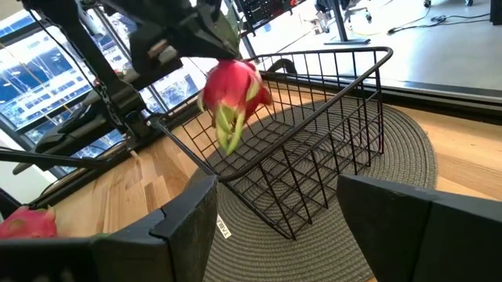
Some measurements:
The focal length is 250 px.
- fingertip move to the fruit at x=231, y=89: 4 cm to the left, 0 cm up, 23 cm forward
